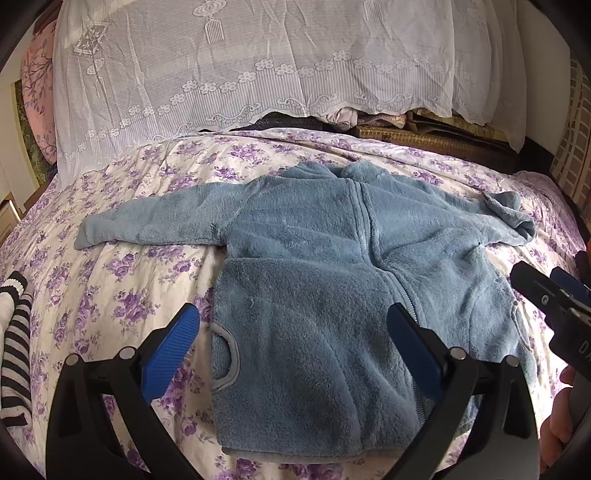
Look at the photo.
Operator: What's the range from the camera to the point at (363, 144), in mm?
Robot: 443 mm
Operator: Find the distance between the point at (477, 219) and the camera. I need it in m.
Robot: 0.273 m
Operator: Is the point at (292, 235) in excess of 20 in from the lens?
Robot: no
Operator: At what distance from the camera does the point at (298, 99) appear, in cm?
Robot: 58.0 cm
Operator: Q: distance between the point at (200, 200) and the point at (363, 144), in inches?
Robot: 13.8 in
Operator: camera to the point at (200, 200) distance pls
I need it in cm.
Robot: 31.2 cm
